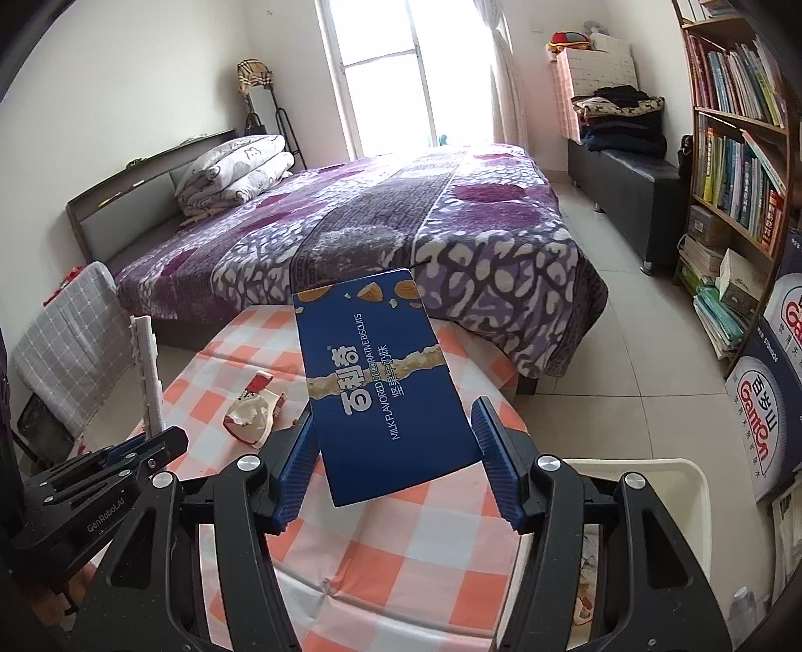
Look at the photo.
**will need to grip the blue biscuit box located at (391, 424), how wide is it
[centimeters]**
5.1 cm.

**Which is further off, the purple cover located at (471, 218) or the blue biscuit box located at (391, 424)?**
The purple cover.

